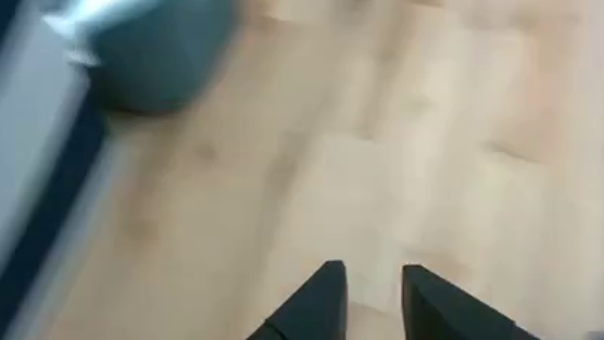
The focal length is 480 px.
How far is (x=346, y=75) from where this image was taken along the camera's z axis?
1.548 feet

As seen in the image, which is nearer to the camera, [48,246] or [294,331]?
[294,331]

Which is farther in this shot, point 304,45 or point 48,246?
point 304,45

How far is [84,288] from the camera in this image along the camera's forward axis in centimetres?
37.9

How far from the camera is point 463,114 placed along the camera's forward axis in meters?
0.438

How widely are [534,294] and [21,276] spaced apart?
1.135 feet

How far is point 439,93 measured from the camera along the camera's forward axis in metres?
0.453

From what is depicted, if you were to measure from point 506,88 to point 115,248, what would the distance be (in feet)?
1.229

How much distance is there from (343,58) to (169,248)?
0.804 ft

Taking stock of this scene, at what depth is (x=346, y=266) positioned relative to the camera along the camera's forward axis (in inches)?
14.64

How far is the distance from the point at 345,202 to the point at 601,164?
0.732 ft

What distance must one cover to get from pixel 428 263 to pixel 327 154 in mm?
129

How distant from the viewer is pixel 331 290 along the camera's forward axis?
0.088m

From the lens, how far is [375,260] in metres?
0.372

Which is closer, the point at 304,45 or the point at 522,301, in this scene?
the point at 522,301

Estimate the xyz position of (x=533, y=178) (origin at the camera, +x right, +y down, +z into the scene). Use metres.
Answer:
(0.196, 0.007, 0.398)

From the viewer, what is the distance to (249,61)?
489 mm

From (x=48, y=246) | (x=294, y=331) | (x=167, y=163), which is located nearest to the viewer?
(x=294, y=331)

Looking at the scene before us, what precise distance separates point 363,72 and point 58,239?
0.986 feet

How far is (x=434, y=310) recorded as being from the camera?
0.078 metres

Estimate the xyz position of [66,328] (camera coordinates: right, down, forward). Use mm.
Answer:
(-176, 119, 364)

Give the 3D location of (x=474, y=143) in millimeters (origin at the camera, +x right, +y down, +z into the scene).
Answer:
(153, -23, 420)

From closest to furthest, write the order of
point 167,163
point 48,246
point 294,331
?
point 294,331 < point 48,246 < point 167,163
